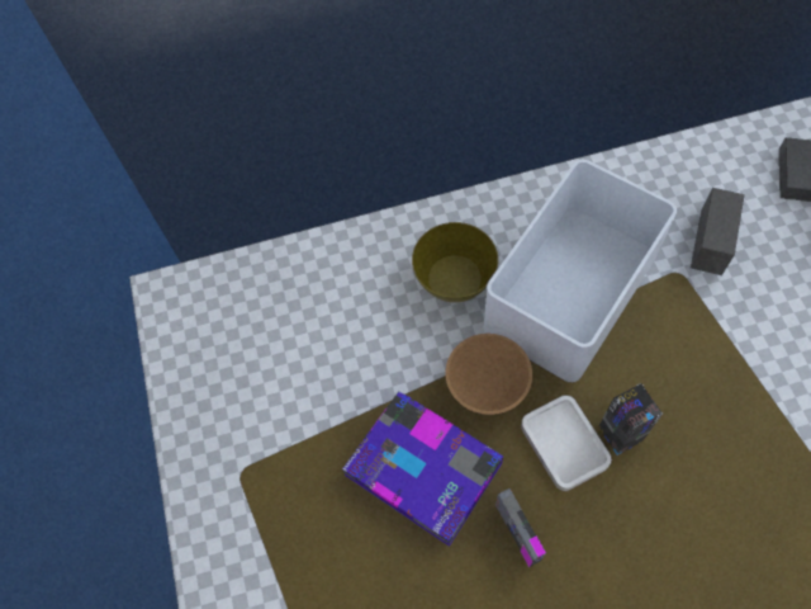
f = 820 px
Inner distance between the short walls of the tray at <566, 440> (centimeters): 7.0 cm
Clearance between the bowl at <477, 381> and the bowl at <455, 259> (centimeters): 3.8 cm
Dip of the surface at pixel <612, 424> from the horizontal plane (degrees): 90 degrees
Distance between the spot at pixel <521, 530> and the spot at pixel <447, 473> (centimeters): 8.4 cm
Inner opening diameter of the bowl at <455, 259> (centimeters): 8.5 cm
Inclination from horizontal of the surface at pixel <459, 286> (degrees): 0 degrees
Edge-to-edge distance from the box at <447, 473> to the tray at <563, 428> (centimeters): 3.3 cm
